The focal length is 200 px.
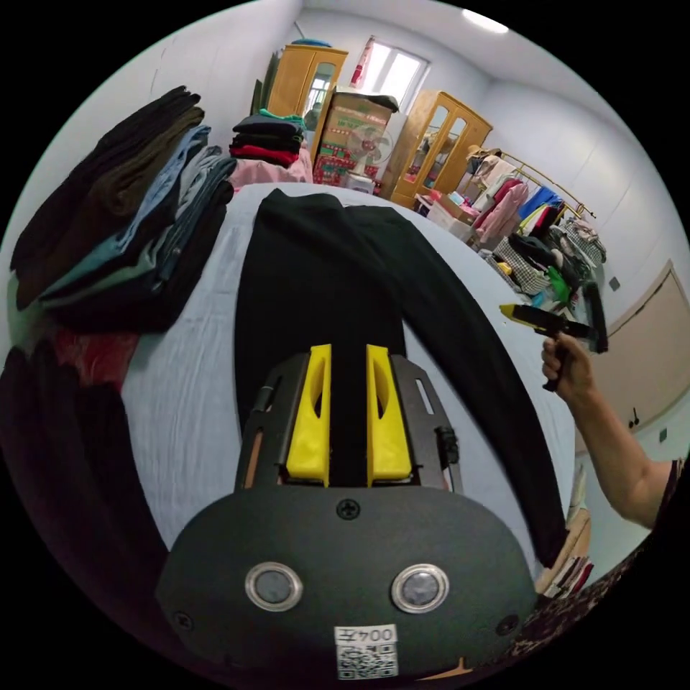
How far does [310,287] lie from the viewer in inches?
12.50

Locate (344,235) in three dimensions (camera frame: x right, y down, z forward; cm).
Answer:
(-0.7, -25.1, 39.8)

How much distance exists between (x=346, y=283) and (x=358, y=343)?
0.117 meters

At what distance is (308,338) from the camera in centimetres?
27.3

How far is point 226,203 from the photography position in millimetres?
342

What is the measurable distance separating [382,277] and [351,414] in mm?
255

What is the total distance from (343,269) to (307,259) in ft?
0.228

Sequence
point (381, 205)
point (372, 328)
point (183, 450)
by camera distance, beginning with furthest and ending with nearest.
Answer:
point (381, 205)
point (372, 328)
point (183, 450)

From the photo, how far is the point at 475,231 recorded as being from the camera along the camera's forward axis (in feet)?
6.312

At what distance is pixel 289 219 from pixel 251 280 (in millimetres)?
194

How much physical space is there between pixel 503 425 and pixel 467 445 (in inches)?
4.01

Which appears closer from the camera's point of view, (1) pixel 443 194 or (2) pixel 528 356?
(2) pixel 528 356

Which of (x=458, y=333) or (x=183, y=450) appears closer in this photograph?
(x=183, y=450)

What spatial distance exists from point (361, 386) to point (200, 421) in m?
0.203

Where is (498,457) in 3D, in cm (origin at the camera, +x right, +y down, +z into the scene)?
(27.1, 19.0, 27.5)

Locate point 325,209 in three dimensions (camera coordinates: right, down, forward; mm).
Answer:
(-53, -343, 420)

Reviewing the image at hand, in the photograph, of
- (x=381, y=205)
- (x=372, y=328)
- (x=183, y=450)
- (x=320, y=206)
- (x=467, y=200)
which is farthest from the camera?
(x=467, y=200)

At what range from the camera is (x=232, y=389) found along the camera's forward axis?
0.709 ft

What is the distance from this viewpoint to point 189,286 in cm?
25.4

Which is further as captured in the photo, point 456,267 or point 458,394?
point 456,267

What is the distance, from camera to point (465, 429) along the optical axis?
283mm

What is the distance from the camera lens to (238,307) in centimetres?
27.0

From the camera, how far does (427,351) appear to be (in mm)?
335
